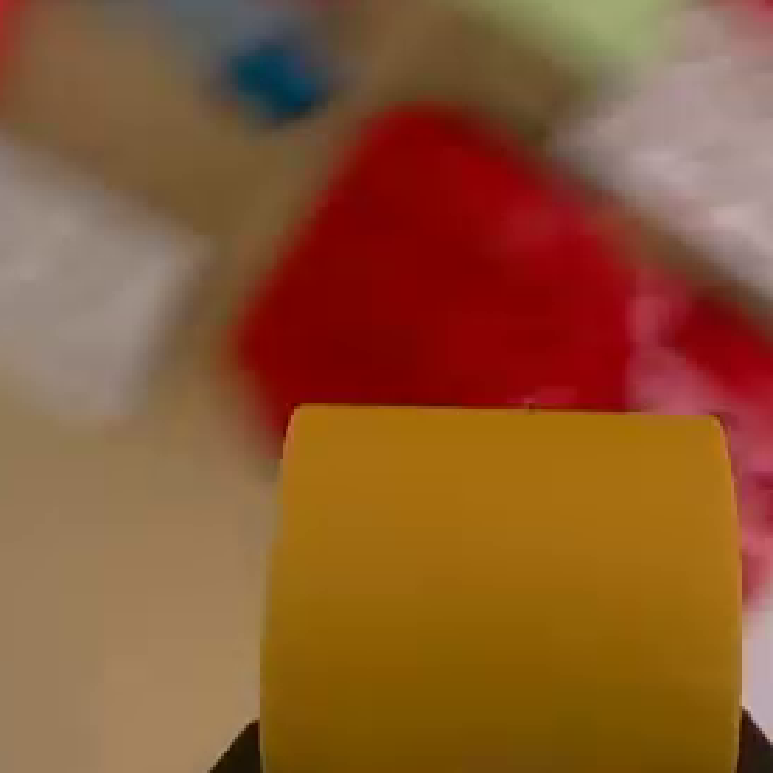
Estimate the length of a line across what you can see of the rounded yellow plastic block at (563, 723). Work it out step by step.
True size ≈ 3.3 cm
Opposite edges: (259, 723), (740, 723)
Apparent size = 740 - 259 = 481 px
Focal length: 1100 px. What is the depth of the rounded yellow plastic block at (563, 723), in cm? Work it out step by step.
Distance from the camera = focal length · true size / apparent size = 1100 · 3.3 / 481 = 7.5 cm
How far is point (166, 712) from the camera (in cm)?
20.7
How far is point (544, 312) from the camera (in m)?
0.17
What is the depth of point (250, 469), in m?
0.20
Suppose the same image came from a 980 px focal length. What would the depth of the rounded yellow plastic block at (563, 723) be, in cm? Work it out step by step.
Distance from the camera = focal length · true size / apparent size = 980 · 3.3 / 481 = 6.7 cm
